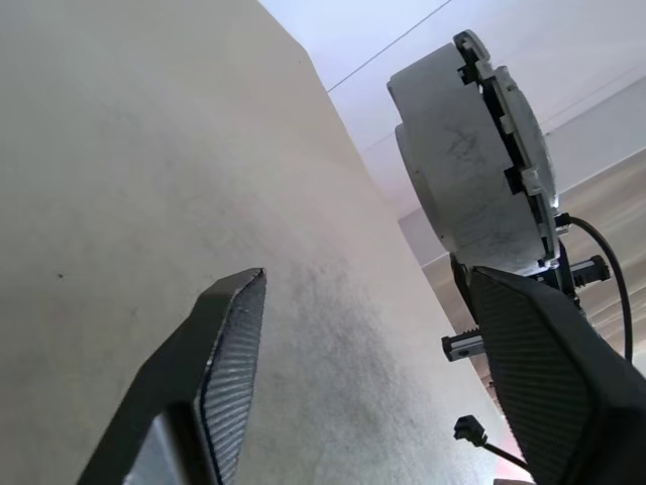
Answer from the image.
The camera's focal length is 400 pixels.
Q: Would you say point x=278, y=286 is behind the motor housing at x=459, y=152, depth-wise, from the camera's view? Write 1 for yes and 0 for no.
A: 1
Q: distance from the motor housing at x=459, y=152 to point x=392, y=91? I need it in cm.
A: About 2.9 cm.
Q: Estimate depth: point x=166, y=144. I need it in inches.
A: About 8.8 in.
